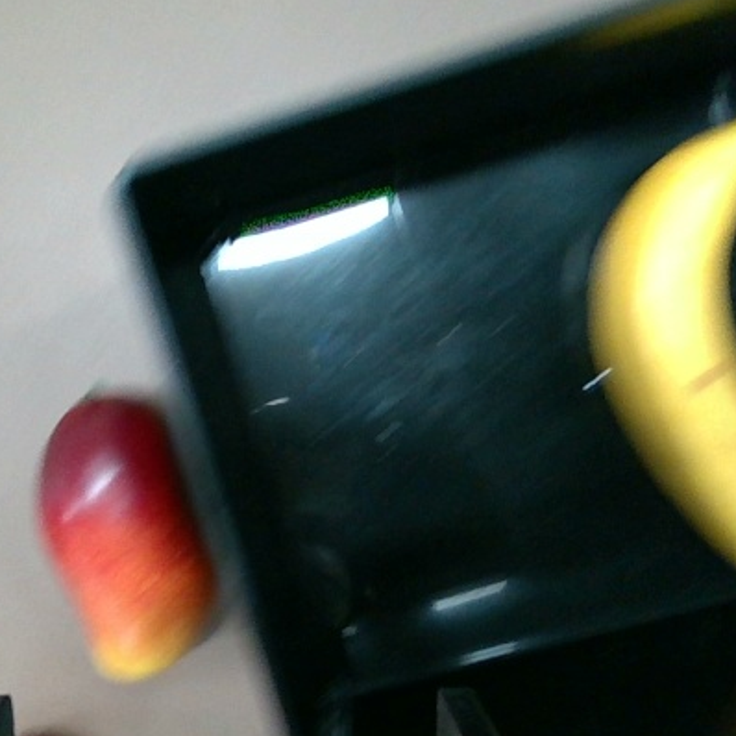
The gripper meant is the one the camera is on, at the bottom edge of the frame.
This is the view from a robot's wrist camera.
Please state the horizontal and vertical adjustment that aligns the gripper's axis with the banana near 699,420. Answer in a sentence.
To point right at the banana near 699,420, I need to shift 173 millimeters to the right and 59 millimeters up.
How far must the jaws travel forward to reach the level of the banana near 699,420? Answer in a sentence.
In the gripper's forward direction, the gap from the tips to the banana near 699,420 measures 115 millimeters.
